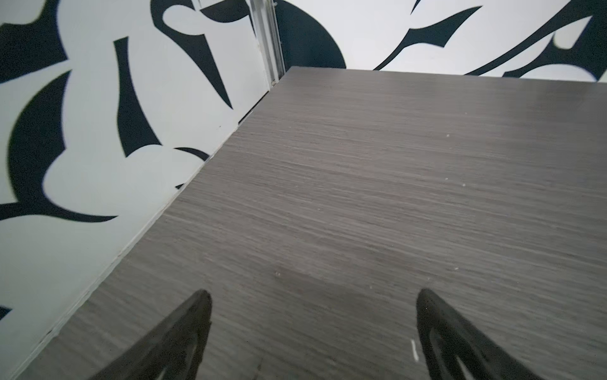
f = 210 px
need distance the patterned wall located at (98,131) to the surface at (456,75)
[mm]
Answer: 501 mm.
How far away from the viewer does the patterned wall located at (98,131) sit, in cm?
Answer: 21.3 cm.
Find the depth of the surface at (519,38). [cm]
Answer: 31.5 cm.
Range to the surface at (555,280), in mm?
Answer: 145 mm.
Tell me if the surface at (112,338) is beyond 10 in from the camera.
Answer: No.
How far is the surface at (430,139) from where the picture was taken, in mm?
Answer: 256 mm.
